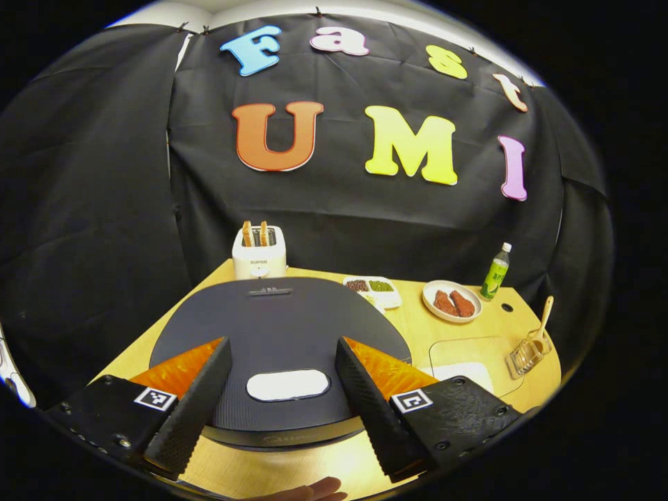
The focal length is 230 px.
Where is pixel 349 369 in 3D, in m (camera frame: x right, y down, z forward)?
(0.013, 0.082, 0.119)

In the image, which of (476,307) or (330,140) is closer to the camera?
(476,307)

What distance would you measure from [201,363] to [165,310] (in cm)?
89.8

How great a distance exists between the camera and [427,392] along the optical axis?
71 millimetres

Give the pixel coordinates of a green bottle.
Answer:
[496, 261]

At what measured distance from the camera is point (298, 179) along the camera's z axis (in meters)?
0.68

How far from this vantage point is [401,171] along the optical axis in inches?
26.78

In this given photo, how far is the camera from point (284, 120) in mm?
598

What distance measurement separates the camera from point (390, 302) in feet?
1.78

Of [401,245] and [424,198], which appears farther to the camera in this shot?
[401,245]

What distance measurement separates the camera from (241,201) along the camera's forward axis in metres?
0.69

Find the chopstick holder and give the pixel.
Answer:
[525,355]

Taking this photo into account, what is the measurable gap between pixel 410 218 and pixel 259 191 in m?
0.52

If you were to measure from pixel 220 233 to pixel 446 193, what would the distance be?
2.754ft

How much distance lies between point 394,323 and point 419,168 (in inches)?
21.99

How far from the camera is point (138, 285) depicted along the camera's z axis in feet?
1.88

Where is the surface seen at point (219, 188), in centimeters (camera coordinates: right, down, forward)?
(-38.3, -24.9, 66.1)

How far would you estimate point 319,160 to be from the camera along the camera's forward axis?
2.172 feet

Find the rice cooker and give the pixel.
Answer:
(277,327)

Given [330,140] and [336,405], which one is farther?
[330,140]

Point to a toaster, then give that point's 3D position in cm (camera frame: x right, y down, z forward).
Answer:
(259, 252), at (-15.2, 0.4, 43.4)

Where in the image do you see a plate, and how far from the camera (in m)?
(451,301), 0.567 m

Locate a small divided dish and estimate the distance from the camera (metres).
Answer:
(374,287), 0.610 metres
